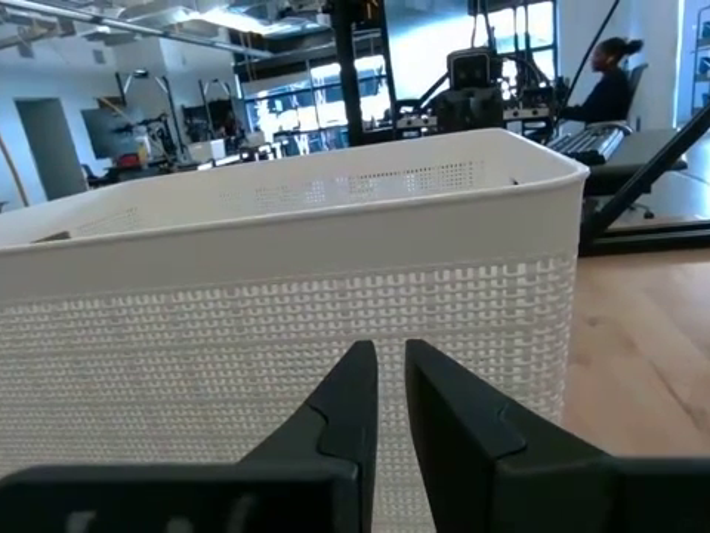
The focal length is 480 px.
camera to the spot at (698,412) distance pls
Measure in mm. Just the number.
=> 384
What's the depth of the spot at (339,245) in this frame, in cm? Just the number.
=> 20
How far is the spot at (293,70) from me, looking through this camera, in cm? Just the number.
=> 480
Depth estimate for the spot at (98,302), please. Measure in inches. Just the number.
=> 9
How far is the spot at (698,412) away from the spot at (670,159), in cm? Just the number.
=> 43
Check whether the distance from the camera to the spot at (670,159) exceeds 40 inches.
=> nope
